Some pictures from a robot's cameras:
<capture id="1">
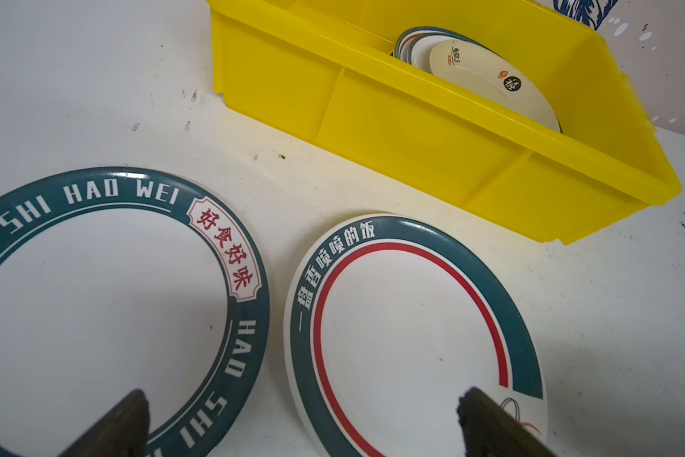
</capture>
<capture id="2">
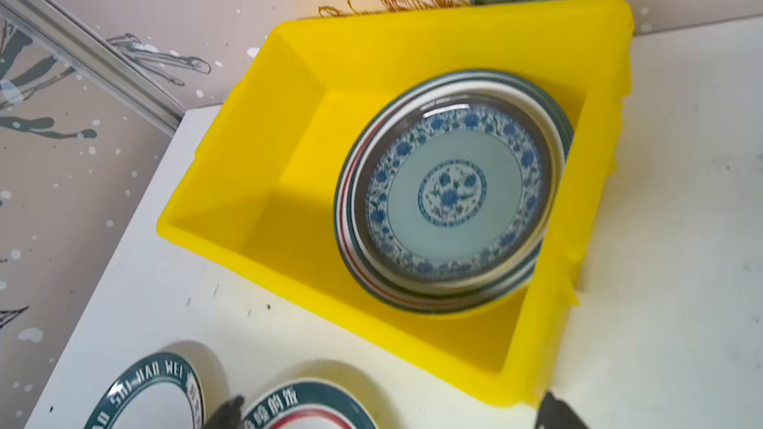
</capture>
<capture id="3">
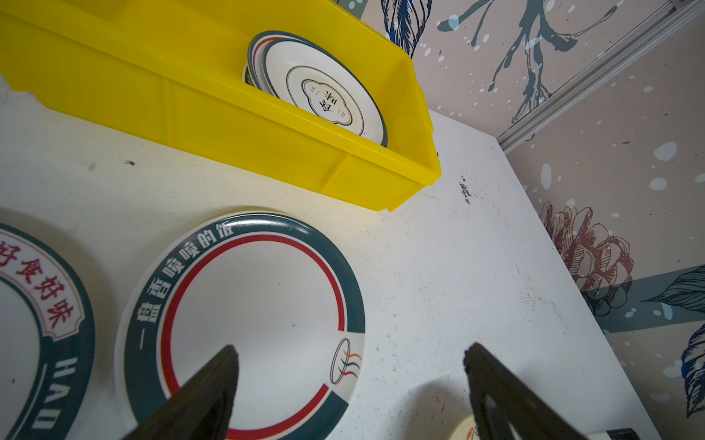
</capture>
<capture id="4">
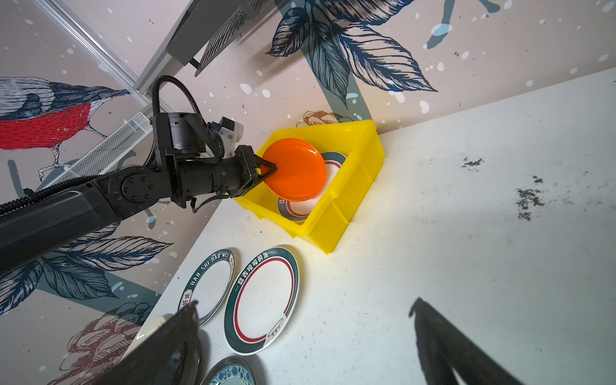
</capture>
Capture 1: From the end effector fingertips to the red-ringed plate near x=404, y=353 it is fourteen centimetres.
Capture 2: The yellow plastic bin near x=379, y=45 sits forty-four centimetres from the camera.
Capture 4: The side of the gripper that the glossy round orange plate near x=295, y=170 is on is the left.
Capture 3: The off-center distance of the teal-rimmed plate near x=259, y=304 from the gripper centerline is eight centimetres to the left.
